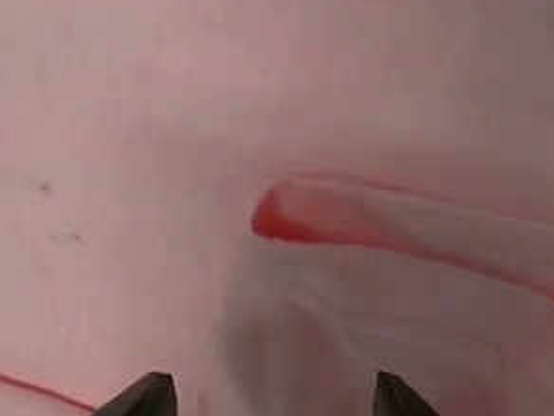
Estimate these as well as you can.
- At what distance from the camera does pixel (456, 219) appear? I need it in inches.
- 6.0 inches
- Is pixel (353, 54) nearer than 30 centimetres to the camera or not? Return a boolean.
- true
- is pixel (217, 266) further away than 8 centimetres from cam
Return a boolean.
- true
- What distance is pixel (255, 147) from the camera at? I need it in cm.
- 15.8 centimetres
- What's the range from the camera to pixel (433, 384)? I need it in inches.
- 6.6 inches
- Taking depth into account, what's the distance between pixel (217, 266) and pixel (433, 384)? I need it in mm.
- 57 millimetres
